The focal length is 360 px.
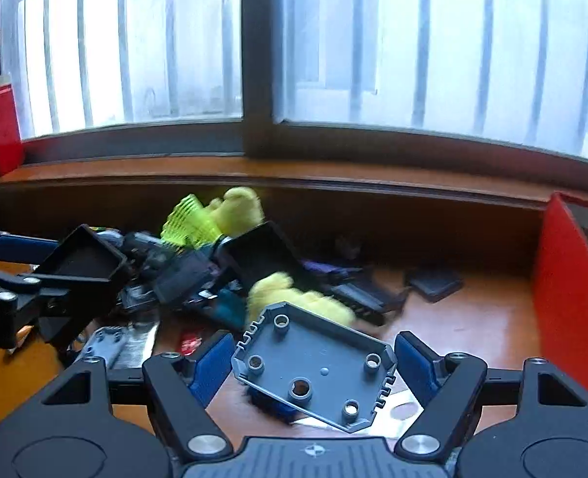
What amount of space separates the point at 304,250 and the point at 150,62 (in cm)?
50.5

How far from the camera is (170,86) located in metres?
0.652

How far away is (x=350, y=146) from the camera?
0.506 meters

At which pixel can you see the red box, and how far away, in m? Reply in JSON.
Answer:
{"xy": [576, 302], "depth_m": 0.241}

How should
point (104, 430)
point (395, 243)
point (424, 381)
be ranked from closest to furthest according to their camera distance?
point (104, 430) < point (424, 381) < point (395, 243)

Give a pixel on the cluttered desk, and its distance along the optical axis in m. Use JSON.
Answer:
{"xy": [483, 312], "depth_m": 0.359}

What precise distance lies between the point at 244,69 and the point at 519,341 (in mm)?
489

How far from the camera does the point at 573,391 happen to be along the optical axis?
0.060 meters

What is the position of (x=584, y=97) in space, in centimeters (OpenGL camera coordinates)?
(56.7, 28.9, -50.8)

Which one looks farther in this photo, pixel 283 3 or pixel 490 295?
pixel 283 3

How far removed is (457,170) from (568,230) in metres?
0.212

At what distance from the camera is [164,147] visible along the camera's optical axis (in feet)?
1.934

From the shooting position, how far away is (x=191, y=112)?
671mm

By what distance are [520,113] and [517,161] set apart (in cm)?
17.7

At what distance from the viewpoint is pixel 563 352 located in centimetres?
23.6

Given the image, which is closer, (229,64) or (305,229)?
(305,229)

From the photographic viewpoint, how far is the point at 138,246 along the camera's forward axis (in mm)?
377

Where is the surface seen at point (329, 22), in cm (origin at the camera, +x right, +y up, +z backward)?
(5.7, 37.8, -55.3)

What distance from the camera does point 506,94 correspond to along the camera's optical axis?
0.552 m
